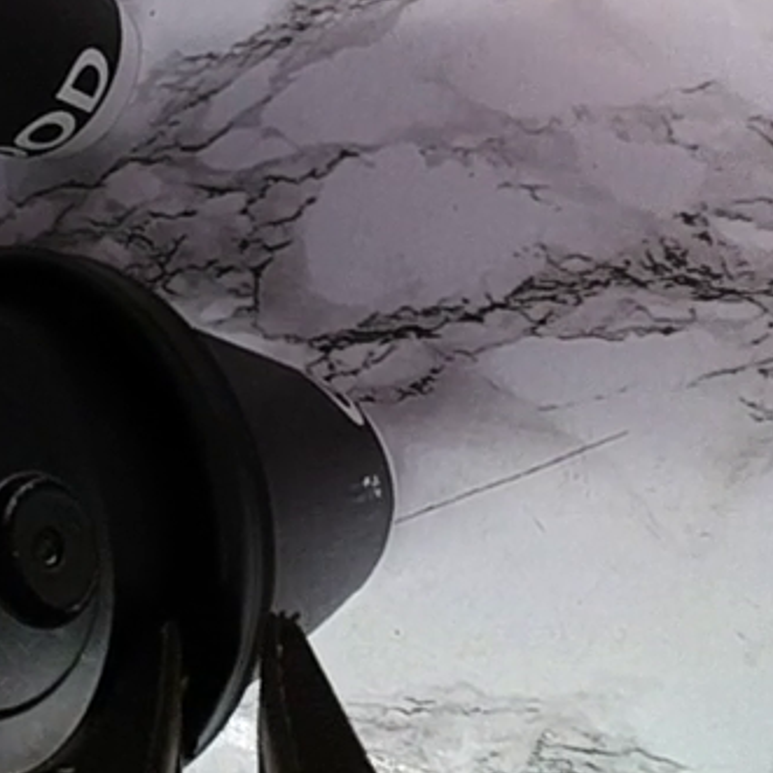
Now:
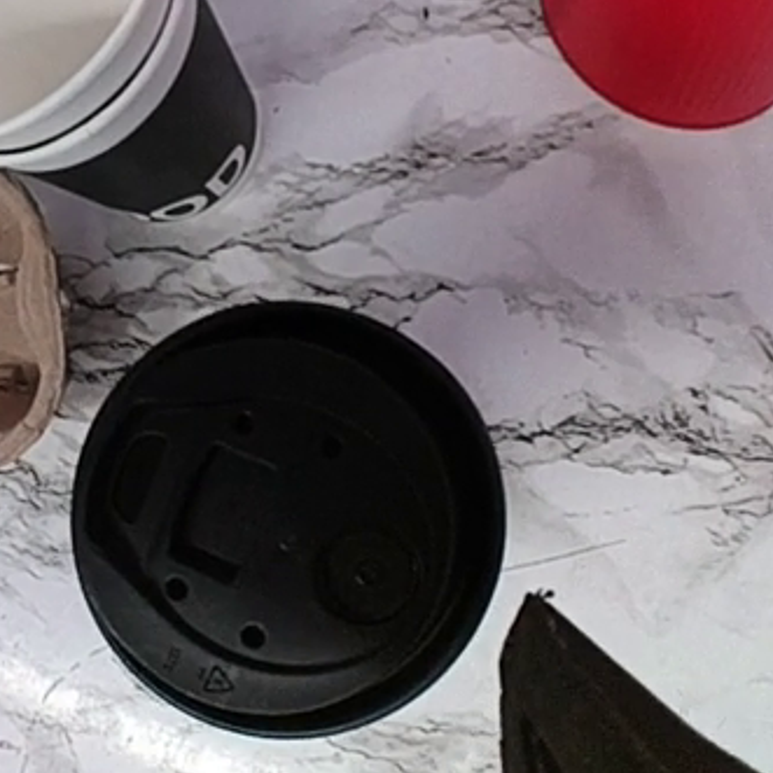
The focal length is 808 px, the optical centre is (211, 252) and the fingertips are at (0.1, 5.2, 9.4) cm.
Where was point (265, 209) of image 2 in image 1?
[150, 117]
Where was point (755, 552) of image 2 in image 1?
out of view
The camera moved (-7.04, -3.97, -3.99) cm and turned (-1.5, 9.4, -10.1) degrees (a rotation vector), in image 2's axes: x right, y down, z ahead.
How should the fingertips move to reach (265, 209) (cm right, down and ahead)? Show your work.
Match in image 1: (150, 117)
Lens distortion: small
Corrected for the turn = (150, 117) rotated by (1.5, -9.4, 10.1) degrees = (41, 71)
Shift in x = 41 - 265 = -224 px
Pixels from centre = 41 - 211 = -170 px
Depth = (focal length * move right - pixels from centre * move ahead) / shift = (808 * (-7.04) - (-170) * (-3.99)) / (-224) = (-5688.32 - 678.3) / (-224) = -6366.62 / (-224) = 28.4 cm
Right of the camera = (x - centre x) * depth / focal length = (265 - 211) * 28.4 / 808 = 1.9 cm
Down from the camera = (y - centre y) * depth / focal length = (209 - 252) * 28.4 / 808 = -1.5 cm
Offset = (right, down, depth) - fingertips = (1.9, -1.5, 28.4) - (0.1, 5.2, 9.4) = (1.8, -6.7, 19.0) cm
Between the fingers? no
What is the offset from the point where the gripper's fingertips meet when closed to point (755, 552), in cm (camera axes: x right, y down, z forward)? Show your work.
Match in image 1: out of view, so can't triangulate
Depth by eye ≈ 20.3 cm
Right of the camera ≈ 17.2 cm
Down from the camera ≈ 9.5 cm
Offset = (right, down, depth) - fingertips = (17.2, 9.5, 20.3) - (0.1, 5.2, 9.4) = (17.1, 4.3, 10.9) cm
Between the fingers? no
